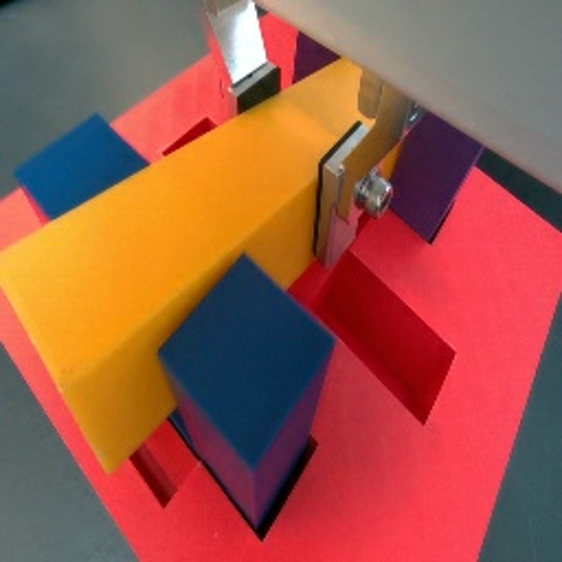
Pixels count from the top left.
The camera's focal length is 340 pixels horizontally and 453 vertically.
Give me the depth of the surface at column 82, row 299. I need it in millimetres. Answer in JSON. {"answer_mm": 78}
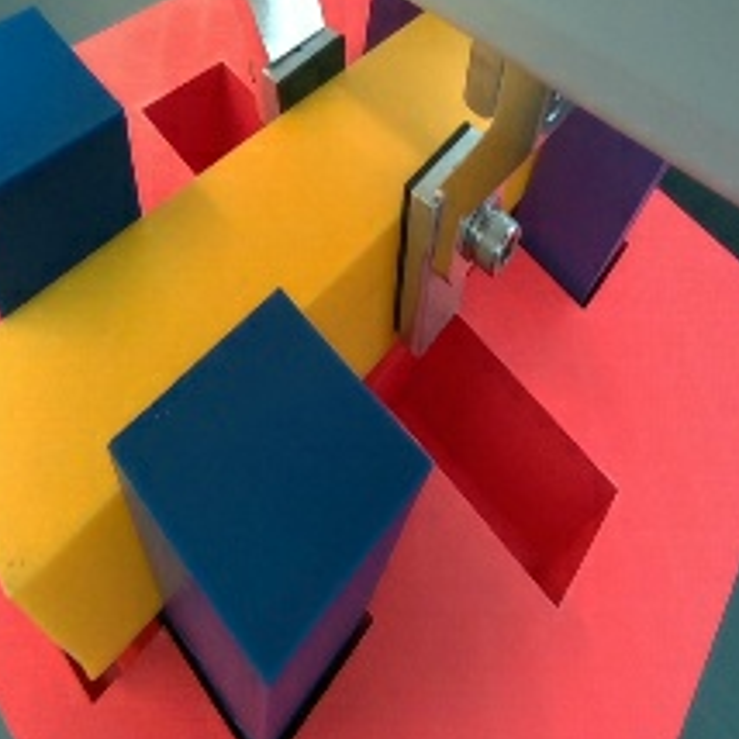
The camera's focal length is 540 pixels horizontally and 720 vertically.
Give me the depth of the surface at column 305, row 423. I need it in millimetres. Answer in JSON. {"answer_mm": 73}
